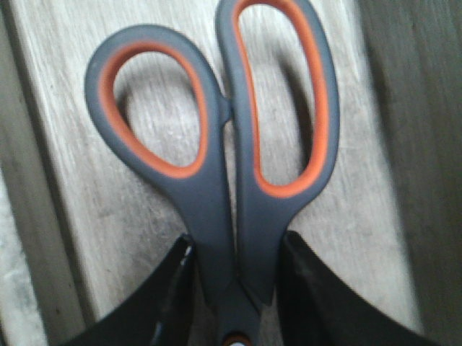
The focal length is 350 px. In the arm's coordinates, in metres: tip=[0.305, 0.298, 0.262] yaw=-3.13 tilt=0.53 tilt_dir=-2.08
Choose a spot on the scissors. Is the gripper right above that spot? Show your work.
Scissors: pixel (238, 277)
Where the gripper would land: (235, 261)
Gap right in the picture ≈ -0.001 m
Gap up in the picture ≈ -0.003 m
Picture right, in the arm's axes = (cos(yaw), sin(yaw)) = (cos(-3.13), sin(-3.13)) = (-1.000, -0.012)
Picture up, in the arm's axes = (-sin(yaw), cos(yaw)) = (0.012, -1.000)
Move = gap right * picture right + gap up * picture up = -0.001 * (-1.000, -0.012) + (-0.003) * (0.012, -1.000) = (0.001, 0.003) m
New position = tip + move = (0.305, 0.298) + (0.001, 0.003) = (0.306, 0.301) m
Length of the move = sqrt(0.001^2 + 0.003^2) = 0.003 m
Lined up (within 0.02 m)? 0.003 < 0.02, so yes
